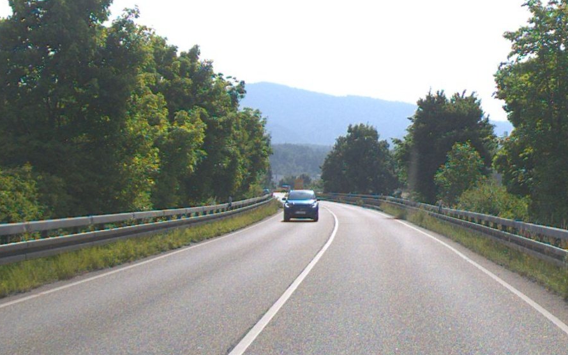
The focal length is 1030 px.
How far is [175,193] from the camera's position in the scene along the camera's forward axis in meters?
41.9

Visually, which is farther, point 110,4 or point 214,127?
point 214,127

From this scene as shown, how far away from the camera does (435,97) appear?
221 feet

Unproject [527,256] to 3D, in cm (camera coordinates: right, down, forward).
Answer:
(457, 142, 1899)

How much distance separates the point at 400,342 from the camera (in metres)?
11.3

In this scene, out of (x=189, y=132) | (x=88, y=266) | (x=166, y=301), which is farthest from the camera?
(x=189, y=132)

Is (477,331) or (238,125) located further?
(238,125)

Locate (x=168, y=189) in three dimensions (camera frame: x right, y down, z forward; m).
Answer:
(-4.37, 0.44, 40.67)

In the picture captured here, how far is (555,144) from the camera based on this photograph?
28.0 meters

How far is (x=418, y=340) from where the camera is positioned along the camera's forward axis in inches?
459

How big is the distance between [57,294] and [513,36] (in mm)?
16157

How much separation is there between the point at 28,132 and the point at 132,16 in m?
4.62

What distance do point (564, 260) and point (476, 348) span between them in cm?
596

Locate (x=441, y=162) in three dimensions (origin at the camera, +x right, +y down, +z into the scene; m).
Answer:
(10.02, -0.94, 65.22)

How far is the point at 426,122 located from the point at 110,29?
39646 mm

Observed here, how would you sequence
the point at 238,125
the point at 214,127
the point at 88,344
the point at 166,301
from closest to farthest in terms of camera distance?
the point at 88,344 < the point at 166,301 < the point at 214,127 < the point at 238,125

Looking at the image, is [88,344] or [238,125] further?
[238,125]

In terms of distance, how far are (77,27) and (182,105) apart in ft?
63.3

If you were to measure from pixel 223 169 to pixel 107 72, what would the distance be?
67.9 ft

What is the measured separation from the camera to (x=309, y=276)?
66.7 ft

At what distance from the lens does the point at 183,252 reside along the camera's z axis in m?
28.6

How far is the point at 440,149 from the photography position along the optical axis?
64591mm

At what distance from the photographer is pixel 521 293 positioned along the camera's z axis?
16.6 metres
